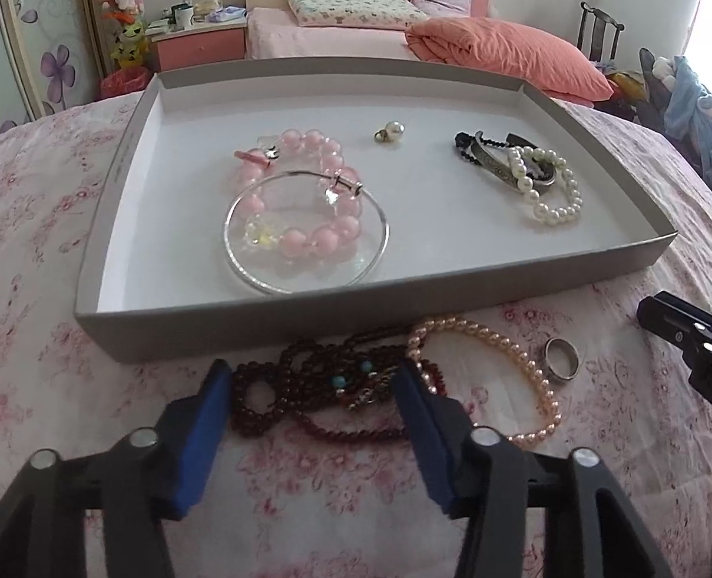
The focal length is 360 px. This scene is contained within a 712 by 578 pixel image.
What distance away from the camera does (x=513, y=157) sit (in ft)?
0.674

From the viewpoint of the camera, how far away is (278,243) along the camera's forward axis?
0.490 ft

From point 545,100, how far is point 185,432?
354 millimetres

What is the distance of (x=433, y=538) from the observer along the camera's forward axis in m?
0.098

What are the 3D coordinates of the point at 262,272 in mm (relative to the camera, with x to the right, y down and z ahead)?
(-38, -7, 147)

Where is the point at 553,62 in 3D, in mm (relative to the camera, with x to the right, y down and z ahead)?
(709, -760, 928)

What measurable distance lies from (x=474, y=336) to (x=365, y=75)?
0.711ft

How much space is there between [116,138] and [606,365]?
1.100 ft

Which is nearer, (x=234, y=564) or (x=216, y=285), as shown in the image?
(x=234, y=564)

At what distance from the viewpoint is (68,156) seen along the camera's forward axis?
0.188 metres

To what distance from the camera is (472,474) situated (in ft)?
0.231

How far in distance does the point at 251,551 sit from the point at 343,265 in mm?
117

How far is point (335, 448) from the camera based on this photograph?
0.372 feet

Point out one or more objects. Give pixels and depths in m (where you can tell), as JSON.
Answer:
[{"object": "small pearl pendant", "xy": [391, 133], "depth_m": 0.217}, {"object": "tray", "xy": [376, 317], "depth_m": 0.129}, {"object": "pink pearl necklace", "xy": [506, 361]}, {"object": "ring", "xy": [563, 361]}, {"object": "dark red bead strand", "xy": [317, 397]}]

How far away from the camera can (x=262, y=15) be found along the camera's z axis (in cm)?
136.3

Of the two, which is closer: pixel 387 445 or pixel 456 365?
pixel 387 445

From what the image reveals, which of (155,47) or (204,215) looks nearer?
(204,215)

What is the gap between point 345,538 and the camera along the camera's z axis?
3.77 inches
